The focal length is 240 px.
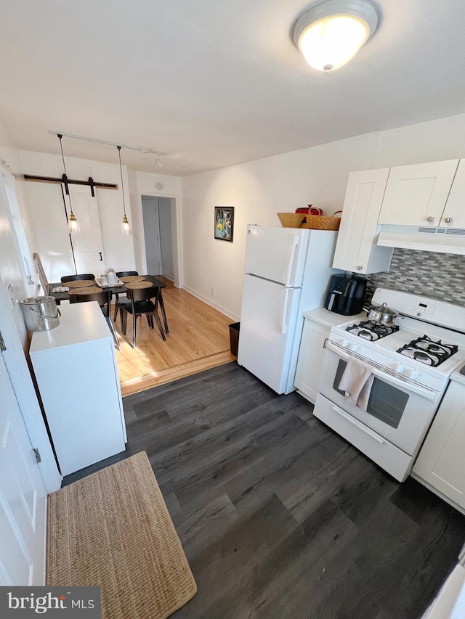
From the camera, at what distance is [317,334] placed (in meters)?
2.22

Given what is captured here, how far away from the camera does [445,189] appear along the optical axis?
5.00ft

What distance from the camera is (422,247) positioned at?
5.39 ft

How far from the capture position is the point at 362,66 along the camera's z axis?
1232 millimetres

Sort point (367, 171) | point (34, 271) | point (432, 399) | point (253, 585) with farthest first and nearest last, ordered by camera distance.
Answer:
point (34, 271) → point (367, 171) → point (432, 399) → point (253, 585)

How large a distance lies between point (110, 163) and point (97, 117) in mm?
2297

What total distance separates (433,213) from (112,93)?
2.27 metres

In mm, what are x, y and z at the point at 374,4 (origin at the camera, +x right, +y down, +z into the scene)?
(524, -1127, 903)

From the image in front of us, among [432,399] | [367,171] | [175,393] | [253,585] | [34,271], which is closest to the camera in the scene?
[253,585]

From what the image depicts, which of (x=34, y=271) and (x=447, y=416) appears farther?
(x=34, y=271)

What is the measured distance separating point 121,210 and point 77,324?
3.40 m

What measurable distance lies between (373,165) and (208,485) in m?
2.87

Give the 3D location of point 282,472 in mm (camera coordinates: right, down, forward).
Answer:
(366, 1180, 1772)

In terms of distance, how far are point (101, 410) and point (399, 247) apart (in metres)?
2.38

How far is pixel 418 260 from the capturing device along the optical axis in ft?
6.57

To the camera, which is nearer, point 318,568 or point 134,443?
point 318,568

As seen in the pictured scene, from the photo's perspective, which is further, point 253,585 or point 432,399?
point 432,399

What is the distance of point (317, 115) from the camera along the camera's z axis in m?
1.83

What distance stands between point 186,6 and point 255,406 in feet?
8.44

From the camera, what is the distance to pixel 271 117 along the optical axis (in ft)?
6.26

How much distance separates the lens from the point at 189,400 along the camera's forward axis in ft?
7.83

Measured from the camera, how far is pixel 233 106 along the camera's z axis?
1734mm

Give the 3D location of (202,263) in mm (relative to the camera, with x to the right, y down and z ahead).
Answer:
(-606, -934, 4914)
